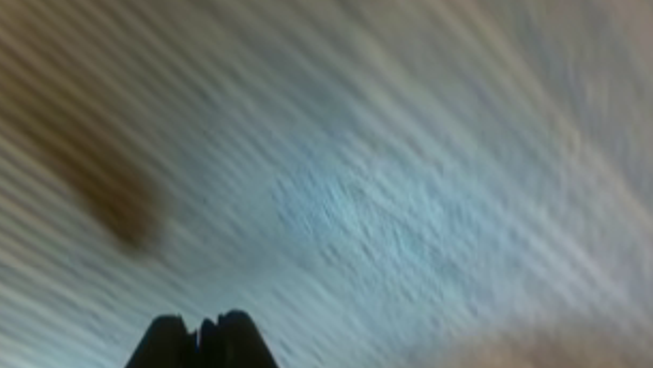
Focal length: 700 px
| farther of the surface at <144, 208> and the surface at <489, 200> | the surface at <489, 200> |
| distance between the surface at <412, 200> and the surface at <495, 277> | 3 cm |
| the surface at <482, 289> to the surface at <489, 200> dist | 2 cm |
